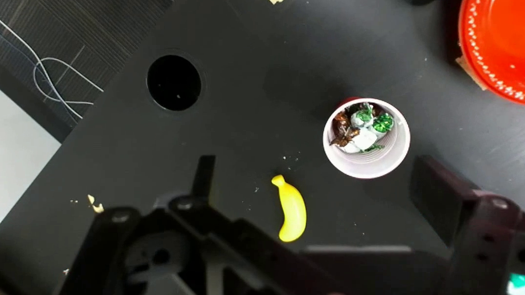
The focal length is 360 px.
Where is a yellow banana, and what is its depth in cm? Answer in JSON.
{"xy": [292, 210], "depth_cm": 47.1}
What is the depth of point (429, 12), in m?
0.387
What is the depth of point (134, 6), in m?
1.185
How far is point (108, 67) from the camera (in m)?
1.282
